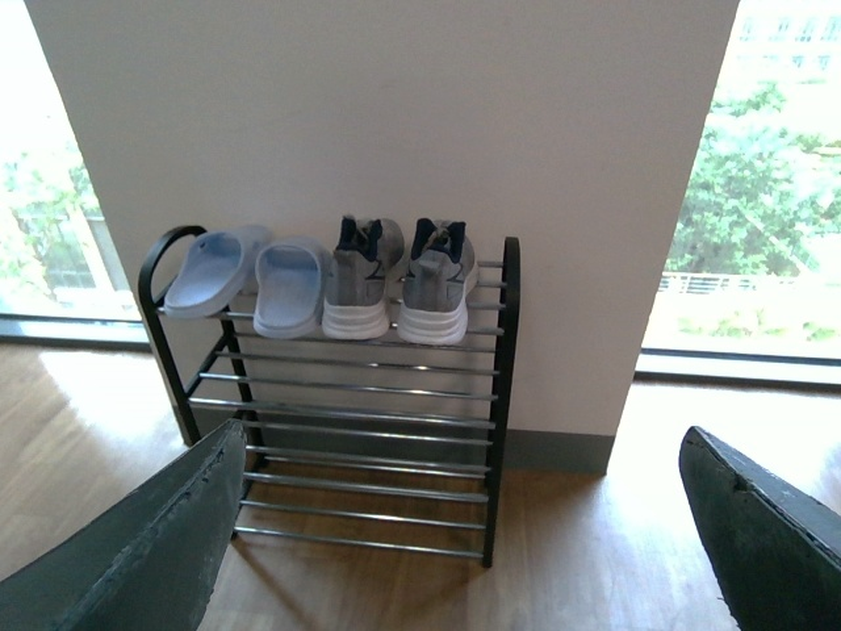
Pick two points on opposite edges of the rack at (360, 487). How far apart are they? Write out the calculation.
True span ~ 49.1 cm
Edges: (168, 389), (508, 402)
Span in pixels = sqrt((508 - 168)**2 + (402 - 389)**2) = 340 px
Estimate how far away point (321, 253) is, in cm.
63.4
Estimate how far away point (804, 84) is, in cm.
92.5
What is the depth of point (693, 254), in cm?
117.3
